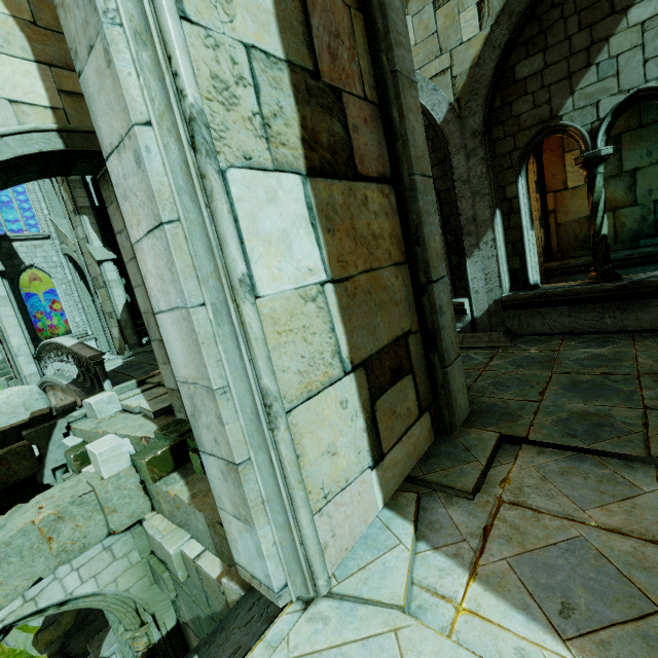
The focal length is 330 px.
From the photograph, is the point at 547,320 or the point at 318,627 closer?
the point at 318,627

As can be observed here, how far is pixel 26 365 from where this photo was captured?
46.2ft

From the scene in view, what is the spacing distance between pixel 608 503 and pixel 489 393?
181cm

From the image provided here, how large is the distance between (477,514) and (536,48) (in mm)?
6118

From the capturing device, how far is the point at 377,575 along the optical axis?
79.0 inches

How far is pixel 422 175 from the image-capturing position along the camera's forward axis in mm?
3043

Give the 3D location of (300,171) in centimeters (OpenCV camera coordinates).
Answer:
(-18, -99, 206)

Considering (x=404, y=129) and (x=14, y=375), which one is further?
(x=14, y=375)

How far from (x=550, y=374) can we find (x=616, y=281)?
1959mm

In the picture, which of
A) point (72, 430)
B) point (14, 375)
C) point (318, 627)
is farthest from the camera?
point (14, 375)

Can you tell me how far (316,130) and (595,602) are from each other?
10.3 ft

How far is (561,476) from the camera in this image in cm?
253

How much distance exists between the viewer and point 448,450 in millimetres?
3043

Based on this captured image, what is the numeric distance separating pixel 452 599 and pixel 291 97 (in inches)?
122

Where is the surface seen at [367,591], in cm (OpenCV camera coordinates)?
(23, 153, 192)

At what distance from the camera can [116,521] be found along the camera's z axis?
180 inches

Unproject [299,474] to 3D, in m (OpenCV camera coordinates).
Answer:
(-0.17, 0.82, 1.86)

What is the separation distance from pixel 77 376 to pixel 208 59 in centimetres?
1168

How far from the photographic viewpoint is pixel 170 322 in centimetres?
181

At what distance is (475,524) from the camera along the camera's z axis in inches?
89.8

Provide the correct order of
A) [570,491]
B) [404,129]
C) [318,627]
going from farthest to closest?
[404,129] > [570,491] > [318,627]

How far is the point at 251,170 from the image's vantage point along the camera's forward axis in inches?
70.2

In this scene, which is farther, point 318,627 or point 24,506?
point 24,506
